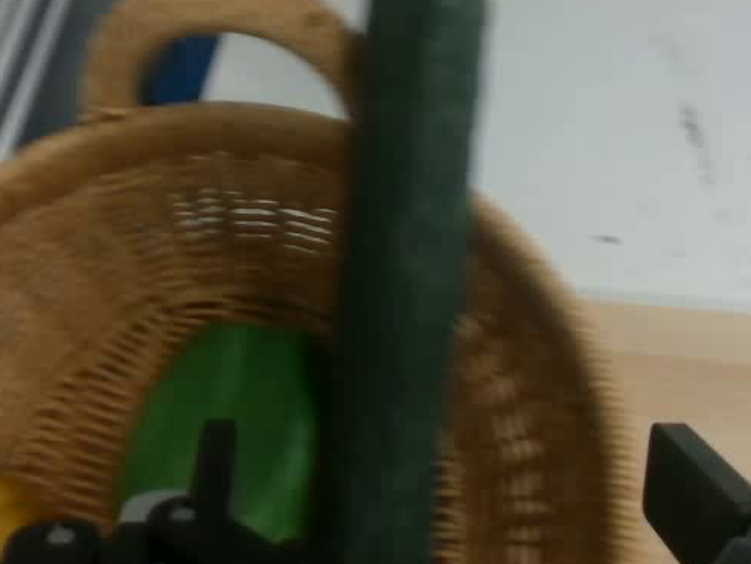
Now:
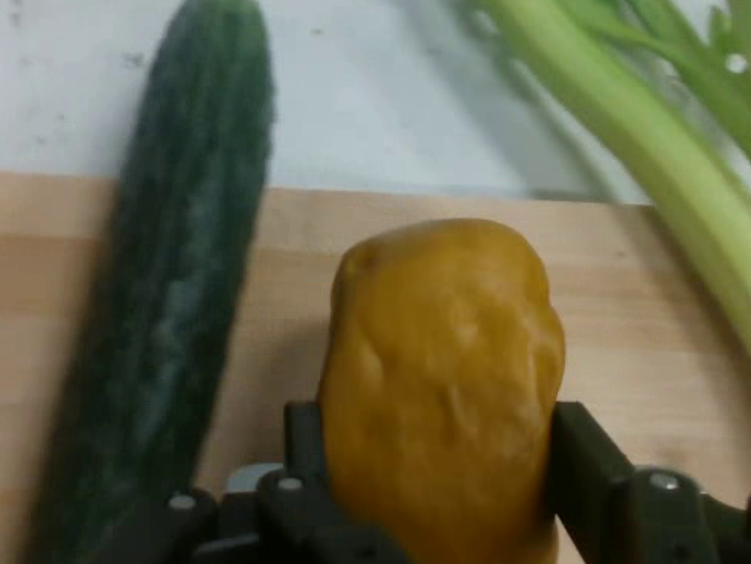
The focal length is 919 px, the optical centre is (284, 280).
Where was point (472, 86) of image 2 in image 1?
out of view
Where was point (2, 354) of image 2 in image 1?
out of view
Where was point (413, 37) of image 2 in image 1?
out of view
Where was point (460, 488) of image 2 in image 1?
out of view
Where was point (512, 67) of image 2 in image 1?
out of view
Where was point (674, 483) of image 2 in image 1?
on the gripper
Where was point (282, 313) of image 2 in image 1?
out of view
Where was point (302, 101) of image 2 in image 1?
out of view
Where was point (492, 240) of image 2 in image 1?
out of view
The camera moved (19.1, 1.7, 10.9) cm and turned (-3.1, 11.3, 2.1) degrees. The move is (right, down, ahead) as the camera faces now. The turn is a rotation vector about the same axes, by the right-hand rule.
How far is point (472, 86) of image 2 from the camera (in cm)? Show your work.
In image 1: out of view, so can't triangulate
Estimated depth: about 30.5 cm
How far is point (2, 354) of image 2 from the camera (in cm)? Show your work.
In image 1: out of view, so can't triangulate
Estimated depth: about 24.6 cm
